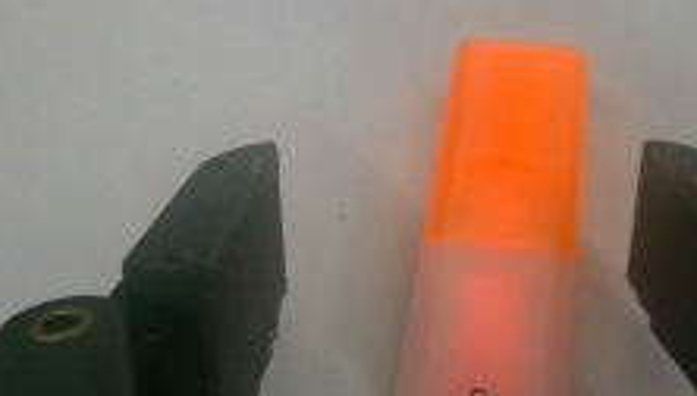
Operator: distance camera the surface at [299, 130]
I need it in centimeters.
Robot: 13 centimeters.
Operator: The surface at [372, 378] is how far from the camera, in centimeters?
Robot: 11 centimeters from the camera.
Operator: How far back from the surface at [230, 293] is the surface at [274, 36] along the optical axis, in centimeters?
Robot: by 7 centimeters
Operator: The surface at [130, 45] is it farther from camera than the surface at [566, 92]? Write 1 for yes and 0 for no.
Robot: 1
Operator: The surface at [1, 29] is how far from the camera, in centimeters?
Robot: The depth is 16 centimeters.
